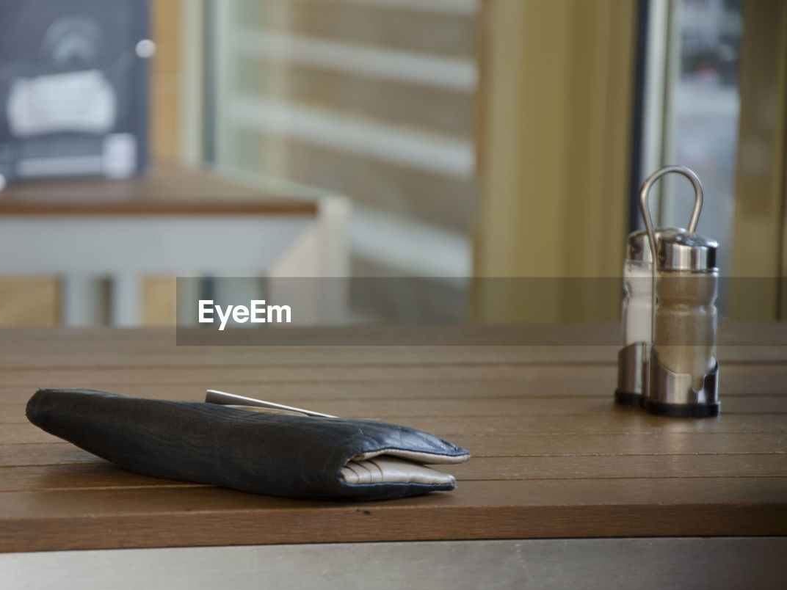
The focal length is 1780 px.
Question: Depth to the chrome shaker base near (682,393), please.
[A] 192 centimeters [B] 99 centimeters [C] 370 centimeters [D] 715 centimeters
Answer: B

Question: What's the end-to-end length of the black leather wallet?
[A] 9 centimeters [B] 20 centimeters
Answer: B

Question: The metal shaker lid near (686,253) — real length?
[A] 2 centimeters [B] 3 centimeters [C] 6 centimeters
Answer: B

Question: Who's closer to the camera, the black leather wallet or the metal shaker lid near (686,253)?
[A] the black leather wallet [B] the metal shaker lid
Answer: A

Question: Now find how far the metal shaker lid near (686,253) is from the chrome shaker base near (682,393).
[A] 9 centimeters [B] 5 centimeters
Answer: A

